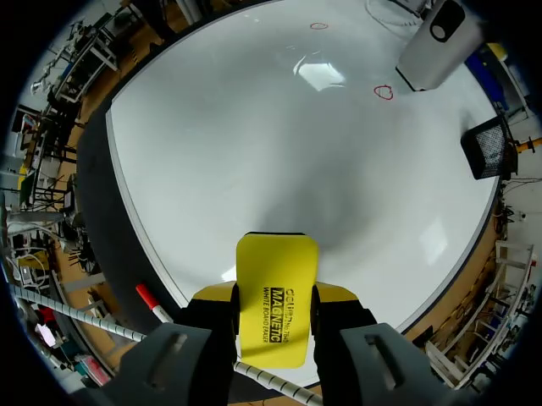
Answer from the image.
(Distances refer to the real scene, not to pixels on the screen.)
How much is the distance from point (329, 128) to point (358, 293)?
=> 7 inches.
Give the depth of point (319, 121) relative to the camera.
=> 6 inches.
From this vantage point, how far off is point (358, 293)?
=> 6 inches.
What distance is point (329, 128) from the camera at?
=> 6 inches.
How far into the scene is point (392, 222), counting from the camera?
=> 6 inches.
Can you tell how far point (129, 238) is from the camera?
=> 7 inches.
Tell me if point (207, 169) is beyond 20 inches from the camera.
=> No.
